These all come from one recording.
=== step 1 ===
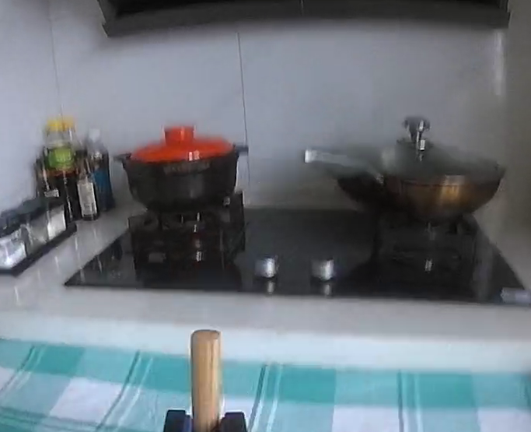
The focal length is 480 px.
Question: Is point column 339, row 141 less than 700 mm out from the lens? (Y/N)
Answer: N

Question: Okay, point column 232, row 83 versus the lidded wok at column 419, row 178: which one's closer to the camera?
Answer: The lidded wok at column 419, row 178

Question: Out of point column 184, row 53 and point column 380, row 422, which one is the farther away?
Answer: Point column 184, row 53

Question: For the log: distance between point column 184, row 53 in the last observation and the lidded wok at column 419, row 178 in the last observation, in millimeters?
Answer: 667 mm

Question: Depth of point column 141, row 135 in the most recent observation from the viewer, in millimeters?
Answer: 1156 mm

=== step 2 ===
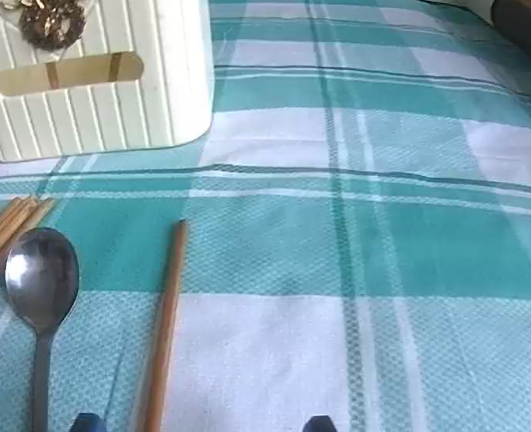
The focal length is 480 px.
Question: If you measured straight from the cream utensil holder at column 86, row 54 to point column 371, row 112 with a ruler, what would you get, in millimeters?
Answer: 198 mm

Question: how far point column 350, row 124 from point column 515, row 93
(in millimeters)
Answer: 202 mm

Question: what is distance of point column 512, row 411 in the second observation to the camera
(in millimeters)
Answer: 153 mm

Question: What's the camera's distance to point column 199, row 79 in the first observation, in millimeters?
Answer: 1104 mm

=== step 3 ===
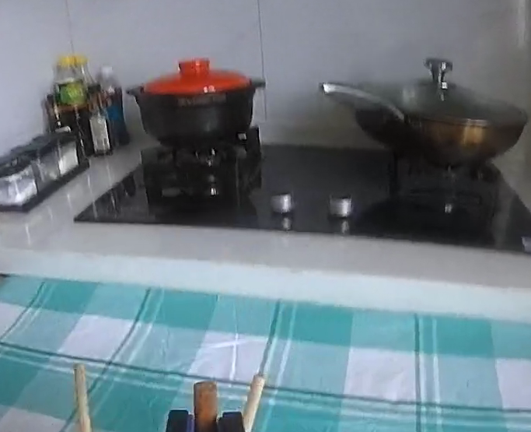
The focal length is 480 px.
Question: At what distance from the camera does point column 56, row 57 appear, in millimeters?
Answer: 1047 mm

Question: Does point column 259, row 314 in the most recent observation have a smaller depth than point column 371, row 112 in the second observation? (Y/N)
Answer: N

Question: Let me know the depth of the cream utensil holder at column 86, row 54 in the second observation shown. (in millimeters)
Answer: 254 mm

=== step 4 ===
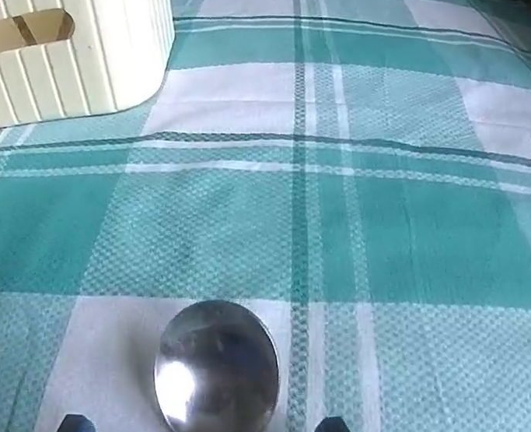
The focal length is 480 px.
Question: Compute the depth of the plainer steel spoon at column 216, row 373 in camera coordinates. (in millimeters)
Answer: 126 mm

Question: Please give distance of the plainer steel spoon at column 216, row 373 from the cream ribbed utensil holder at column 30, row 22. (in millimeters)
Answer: 195 mm

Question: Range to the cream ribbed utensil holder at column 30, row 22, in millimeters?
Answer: 208 mm

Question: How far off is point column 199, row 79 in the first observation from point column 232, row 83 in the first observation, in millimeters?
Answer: 79 mm

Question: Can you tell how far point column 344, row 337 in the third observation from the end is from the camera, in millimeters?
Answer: 183 mm

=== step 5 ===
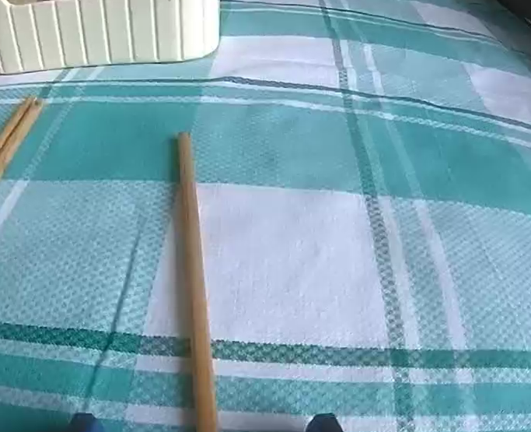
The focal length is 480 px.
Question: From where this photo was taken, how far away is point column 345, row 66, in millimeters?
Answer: 300 mm

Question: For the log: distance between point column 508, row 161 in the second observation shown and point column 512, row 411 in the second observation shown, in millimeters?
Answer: 195 mm

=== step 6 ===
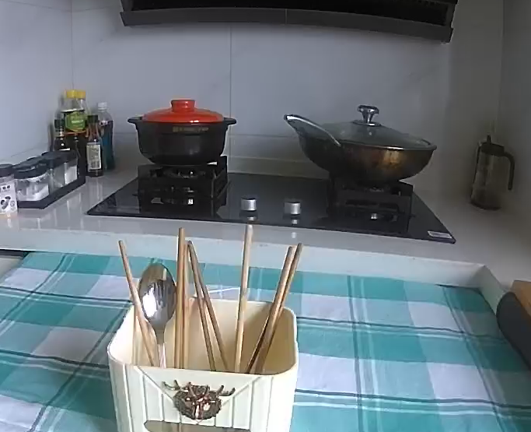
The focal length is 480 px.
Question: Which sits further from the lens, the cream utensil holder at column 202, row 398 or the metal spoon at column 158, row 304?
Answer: The metal spoon

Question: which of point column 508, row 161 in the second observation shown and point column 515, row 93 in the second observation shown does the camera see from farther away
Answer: Point column 515, row 93 in the second observation shown

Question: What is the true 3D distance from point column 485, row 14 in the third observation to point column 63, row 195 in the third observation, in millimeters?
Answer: 970 mm

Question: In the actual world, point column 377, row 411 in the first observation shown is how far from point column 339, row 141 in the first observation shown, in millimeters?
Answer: 707 mm

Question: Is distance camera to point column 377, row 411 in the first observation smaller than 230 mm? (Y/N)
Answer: N

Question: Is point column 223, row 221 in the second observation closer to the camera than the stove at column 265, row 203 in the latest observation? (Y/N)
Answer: Y

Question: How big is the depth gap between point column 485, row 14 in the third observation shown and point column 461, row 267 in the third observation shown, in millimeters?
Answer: 333 mm

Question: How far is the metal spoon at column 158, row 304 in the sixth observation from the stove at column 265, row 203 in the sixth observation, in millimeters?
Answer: 623 mm

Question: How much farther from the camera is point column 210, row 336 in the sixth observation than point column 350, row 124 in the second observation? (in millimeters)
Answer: 158 mm

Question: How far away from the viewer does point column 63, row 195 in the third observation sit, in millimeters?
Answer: 856 mm

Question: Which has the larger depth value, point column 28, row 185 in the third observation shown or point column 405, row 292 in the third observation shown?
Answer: Point column 28, row 185 in the third observation shown

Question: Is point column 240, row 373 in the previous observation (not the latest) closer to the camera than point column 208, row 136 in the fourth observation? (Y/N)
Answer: Y

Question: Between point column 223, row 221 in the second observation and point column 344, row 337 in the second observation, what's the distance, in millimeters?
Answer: 89 mm

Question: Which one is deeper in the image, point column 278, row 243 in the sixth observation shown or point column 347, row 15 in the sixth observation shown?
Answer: Point column 347, row 15 in the sixth observation shown

